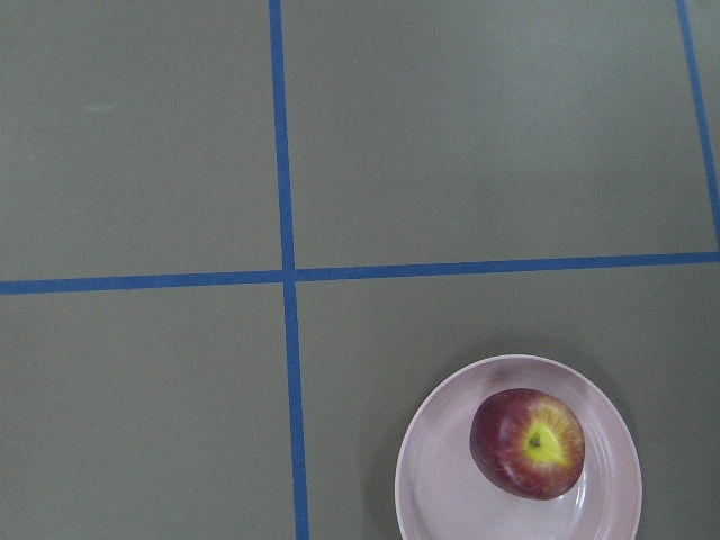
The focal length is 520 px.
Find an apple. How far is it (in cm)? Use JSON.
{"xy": [525, 435], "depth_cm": 37.0}
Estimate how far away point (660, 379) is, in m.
0.44
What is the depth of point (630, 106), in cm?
46.8
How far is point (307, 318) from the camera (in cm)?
40.4
